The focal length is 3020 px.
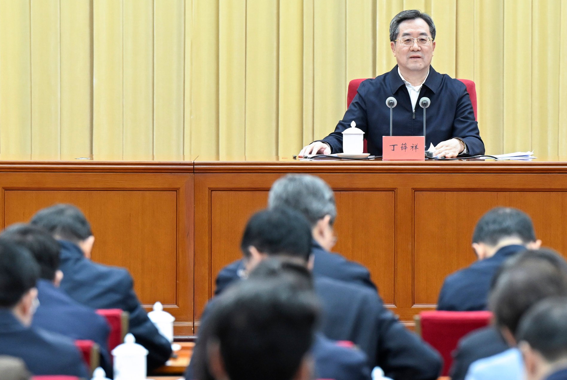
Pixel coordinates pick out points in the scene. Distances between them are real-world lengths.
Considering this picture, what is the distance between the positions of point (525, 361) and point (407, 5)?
11469 mm

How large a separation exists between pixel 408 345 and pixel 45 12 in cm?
952

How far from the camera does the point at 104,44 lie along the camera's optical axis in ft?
56.7

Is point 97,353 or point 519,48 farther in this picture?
point 519,48

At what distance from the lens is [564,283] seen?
6932 mm

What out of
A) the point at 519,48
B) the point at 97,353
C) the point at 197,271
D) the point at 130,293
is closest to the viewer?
the point at 97,353

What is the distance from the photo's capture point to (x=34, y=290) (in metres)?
7.27

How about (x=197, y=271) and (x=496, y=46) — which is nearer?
(x=197, y=271)

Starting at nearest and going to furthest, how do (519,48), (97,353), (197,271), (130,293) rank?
1. (97,353)
2. (130,293)
3. (197,271)
4. (519,48)

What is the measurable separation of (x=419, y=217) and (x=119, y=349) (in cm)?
357

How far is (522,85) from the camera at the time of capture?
680 inches

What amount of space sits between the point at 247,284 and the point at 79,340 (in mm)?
2704

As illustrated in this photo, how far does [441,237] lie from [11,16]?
587 centimetres

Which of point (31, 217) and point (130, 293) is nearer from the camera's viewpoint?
point (130, 293)

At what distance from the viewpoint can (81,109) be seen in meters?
17.4

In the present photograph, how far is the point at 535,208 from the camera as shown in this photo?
1205 cm

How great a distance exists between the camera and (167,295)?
12.2 m

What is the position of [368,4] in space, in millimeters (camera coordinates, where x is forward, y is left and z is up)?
(17235, -486, 1056)

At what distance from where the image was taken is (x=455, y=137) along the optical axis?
13529 mm

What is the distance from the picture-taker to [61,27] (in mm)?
17319

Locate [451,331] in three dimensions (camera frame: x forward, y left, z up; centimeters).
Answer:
(875, -49, -41)

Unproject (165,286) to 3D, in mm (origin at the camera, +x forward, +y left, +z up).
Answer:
(12143, 471, -388)

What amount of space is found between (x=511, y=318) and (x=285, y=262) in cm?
95
